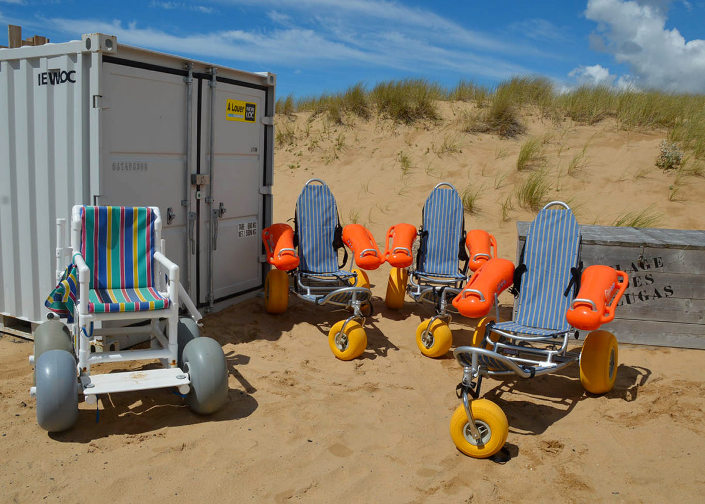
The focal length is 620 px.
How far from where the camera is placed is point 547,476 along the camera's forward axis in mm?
3457

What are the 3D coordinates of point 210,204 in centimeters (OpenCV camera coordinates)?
(-135, -45, 590)

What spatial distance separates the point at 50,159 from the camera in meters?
4.91

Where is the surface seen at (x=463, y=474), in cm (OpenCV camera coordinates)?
(62, 124, 346)

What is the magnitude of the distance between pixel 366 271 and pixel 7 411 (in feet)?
16.6

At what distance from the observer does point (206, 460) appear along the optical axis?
3.48 meters

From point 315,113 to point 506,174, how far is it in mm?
5630

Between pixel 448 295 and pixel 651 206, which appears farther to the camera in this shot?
pixel 651 206

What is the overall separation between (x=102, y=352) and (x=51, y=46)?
7.91ft

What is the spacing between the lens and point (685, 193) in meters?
9.83

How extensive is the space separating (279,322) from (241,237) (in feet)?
3.29

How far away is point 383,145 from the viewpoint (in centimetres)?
1291

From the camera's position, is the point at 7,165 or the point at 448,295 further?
the point at 448,295

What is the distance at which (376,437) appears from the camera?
12.7 feet

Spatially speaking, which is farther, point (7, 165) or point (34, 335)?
point (7, 165)

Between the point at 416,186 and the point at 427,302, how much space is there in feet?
14.7

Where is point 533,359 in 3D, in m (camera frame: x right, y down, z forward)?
(1.52, 0.90, 5.22)

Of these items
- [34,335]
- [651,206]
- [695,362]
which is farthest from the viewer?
[651,206]

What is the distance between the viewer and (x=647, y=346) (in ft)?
18.0

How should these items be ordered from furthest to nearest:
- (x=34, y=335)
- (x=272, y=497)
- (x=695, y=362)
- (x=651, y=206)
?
(x=651, y=206) → (x=695, y=362) → (x=34, y=335) → (x=272, y=497)

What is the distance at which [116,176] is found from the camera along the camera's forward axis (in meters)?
4.91

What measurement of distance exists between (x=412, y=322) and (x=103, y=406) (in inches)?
125

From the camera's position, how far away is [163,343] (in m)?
4.40
